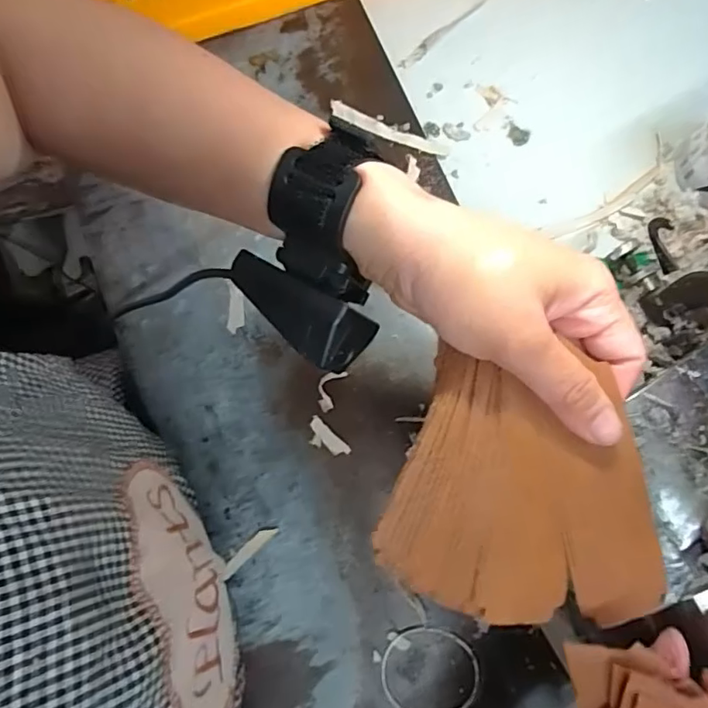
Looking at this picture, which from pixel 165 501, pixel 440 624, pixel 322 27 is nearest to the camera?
pixel 165 501

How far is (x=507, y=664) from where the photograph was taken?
34.0 cm

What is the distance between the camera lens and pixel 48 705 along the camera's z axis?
7.73 inches

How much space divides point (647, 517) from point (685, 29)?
407 millimetres

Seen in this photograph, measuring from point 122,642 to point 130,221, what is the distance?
276 mm

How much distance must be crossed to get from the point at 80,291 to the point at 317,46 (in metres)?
0.71

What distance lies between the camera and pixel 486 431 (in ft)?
0.67

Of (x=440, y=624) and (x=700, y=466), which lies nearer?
(x=700, y=466)

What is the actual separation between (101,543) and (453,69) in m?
0.38

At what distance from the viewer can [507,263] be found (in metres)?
0.19

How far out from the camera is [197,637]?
0.27 metres

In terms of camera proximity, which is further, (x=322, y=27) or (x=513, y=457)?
(x=322, y=27)

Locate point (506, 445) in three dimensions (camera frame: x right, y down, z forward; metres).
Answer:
(0.058, 0.034, 0.204)

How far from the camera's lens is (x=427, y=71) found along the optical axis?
0.40 m

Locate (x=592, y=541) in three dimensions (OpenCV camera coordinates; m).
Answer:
(0.094, 0.072, 0.211)

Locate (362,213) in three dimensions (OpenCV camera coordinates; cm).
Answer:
(0.4, -5.4, 20.3)

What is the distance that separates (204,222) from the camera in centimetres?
39.6

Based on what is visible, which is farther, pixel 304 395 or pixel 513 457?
pixel 304 395

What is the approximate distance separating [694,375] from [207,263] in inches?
12.05

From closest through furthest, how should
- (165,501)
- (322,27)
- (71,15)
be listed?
1. (71,15)
2. (165,501)
3. (322,27)

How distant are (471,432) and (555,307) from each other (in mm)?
58

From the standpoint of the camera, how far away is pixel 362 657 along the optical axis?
1.137 feet

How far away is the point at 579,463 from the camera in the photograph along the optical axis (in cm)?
20.7
